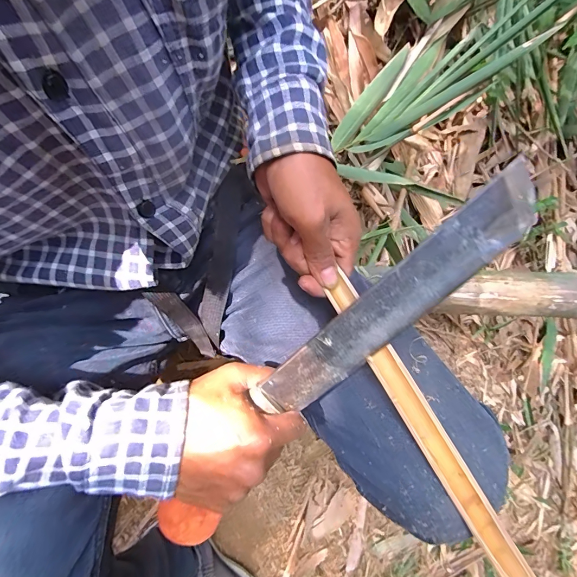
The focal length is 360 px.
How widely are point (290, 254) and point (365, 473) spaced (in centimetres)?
20.0

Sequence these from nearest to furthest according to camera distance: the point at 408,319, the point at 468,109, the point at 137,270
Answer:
the point at 408,319 → the point at 137,270 → the point at 468,109

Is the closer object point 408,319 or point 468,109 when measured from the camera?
point 408,319

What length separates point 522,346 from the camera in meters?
1.173

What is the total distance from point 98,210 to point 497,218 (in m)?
0.305

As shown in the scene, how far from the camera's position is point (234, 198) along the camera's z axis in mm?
373

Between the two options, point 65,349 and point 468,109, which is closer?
point 65,349

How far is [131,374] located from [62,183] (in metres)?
0.197

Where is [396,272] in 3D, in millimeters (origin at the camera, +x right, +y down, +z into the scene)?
(78, -12, 263)

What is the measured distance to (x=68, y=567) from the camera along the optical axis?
0.929 feet

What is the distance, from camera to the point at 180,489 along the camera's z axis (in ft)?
0.848

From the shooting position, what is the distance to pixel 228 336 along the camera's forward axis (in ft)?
1.286

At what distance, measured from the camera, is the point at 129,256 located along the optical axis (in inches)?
11.98

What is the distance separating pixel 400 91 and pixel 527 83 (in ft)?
1.535

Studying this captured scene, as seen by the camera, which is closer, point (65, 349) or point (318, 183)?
point (318, 183)

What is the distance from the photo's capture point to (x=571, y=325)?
1165 millimetres

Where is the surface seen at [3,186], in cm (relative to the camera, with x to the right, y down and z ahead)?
(-17.4, -6.2, 22.2)

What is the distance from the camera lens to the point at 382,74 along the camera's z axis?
0.642 meters

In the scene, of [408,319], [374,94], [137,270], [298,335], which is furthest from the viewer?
[374,94]

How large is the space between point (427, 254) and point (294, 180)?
0.108 metres

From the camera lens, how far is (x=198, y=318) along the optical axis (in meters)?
0.382

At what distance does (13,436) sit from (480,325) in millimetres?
1067

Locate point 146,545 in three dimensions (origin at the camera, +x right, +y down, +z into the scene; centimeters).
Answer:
(-18.7, 33.9, 48.1)
